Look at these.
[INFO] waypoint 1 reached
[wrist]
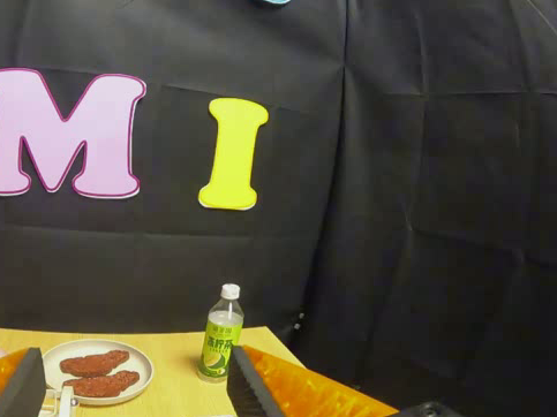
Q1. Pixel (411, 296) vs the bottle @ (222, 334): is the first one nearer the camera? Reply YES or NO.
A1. NO.

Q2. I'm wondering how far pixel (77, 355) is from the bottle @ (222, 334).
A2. About 27.1 centimetres.

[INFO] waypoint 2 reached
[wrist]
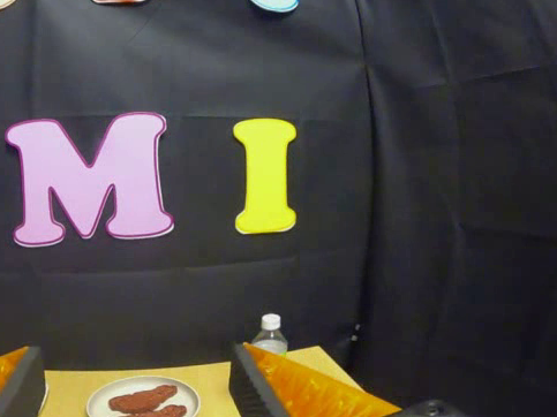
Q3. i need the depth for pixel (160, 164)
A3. About 76.2 centimetres.

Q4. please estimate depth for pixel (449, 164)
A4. About 86.5 centimetres.

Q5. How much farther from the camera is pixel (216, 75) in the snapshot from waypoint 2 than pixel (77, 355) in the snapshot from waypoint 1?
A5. 25.2 centimetres.

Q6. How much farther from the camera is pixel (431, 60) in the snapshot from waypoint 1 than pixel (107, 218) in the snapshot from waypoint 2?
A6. 16.2 centimetres.

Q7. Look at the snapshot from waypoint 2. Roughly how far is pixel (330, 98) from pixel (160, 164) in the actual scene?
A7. About 49.5 centimetres.

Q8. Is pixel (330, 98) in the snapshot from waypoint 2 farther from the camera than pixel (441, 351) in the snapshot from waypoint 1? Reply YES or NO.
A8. YES.

